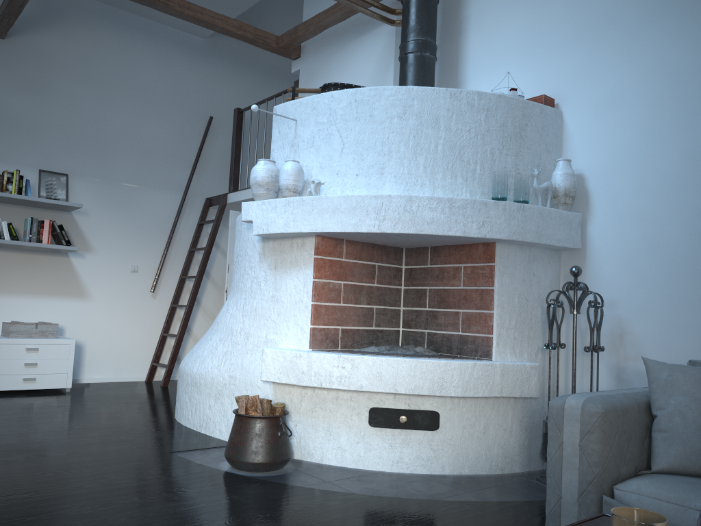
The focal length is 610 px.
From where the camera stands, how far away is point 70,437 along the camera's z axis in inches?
155

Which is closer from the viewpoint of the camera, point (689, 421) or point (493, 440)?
point (689, 421)

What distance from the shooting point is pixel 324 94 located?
12.8 ft

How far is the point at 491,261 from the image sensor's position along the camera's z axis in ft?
12.1

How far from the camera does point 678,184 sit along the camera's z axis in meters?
3.43

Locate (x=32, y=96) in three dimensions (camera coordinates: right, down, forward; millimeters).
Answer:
(-3326, -1736, 6349)

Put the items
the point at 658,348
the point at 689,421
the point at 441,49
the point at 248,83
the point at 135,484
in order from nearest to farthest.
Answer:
the point at 689,421 → the point at 135,484 → the point at 658,348 → the point at 441,49 → the point at 248,83

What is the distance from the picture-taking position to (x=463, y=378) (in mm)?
3452

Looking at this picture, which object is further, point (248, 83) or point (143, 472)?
point (248, 83)

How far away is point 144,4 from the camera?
531 cm

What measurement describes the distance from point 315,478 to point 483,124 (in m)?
2.30

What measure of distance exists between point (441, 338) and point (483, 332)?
0.34m

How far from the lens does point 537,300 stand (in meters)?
3.79

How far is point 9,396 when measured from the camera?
214 inches

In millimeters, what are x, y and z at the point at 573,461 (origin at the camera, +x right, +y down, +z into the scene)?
(879, 782, 2395)

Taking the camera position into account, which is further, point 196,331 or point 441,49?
point 196,331

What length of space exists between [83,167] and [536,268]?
16.7 feet

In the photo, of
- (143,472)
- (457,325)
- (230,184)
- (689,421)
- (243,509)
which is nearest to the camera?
(689,421)

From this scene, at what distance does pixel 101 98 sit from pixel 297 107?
376 centimetres

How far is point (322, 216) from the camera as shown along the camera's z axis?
11.9 ft

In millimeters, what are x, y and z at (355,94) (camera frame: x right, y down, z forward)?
(32, -1060, 3812)

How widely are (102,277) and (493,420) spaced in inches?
191

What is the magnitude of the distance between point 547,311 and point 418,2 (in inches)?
99.8
